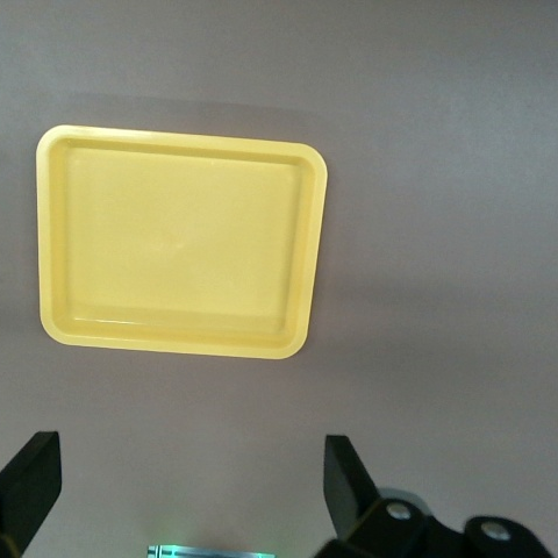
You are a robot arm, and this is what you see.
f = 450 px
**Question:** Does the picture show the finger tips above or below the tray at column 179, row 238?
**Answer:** below

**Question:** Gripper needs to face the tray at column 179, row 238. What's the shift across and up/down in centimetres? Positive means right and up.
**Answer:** [-4.5, 6.5]

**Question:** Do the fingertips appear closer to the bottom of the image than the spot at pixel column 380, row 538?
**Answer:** no

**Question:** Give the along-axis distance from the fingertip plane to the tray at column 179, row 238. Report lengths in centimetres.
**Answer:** 41.1

